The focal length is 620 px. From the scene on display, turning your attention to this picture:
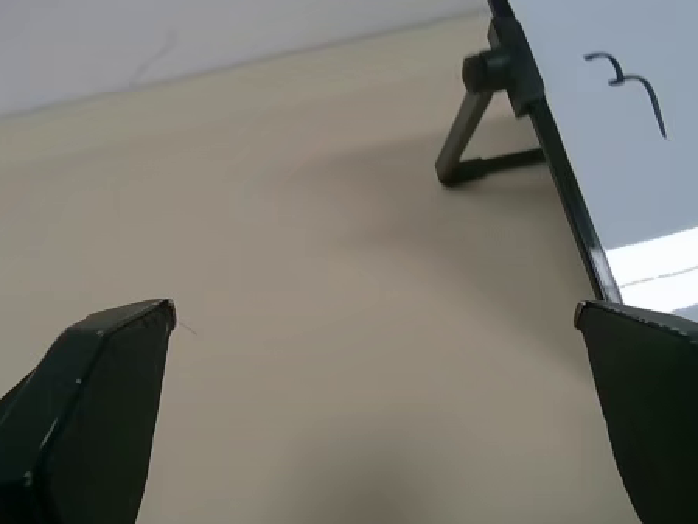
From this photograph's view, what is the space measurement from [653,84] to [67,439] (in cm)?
20.0

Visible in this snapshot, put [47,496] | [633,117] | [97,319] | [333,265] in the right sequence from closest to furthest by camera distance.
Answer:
[47,496] < [97,319] < [633,117] < [333,265]

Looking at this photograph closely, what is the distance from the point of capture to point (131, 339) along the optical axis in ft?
0.269

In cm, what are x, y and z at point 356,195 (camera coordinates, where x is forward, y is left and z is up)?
(31.6, -0.4, 3.4)

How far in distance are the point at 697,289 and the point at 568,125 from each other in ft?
0.207

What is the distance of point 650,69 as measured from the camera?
199 millimetres

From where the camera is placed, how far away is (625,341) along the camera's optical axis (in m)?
0.090

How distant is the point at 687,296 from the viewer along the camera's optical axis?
178mm

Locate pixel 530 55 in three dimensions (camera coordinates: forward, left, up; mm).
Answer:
(202, -59, 68)

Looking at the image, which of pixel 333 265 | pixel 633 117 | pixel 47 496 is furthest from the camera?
pixel 333 265

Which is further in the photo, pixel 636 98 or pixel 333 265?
pixel 333 265

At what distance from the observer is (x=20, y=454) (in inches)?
2.33

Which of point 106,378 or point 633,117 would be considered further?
point 633,117

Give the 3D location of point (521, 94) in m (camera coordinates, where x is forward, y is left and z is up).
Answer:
(0.199, -0.055, 0.054)

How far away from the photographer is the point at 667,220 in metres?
0.184

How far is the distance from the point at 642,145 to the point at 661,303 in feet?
0.165

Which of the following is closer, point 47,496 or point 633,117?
point 47,496

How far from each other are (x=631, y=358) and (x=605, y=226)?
0.109 meters

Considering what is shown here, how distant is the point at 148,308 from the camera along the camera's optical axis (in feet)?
0.303

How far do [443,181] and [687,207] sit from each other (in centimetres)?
12.9

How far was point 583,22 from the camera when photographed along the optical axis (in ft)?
0.675

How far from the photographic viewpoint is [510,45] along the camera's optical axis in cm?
20.4

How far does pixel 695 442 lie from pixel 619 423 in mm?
19
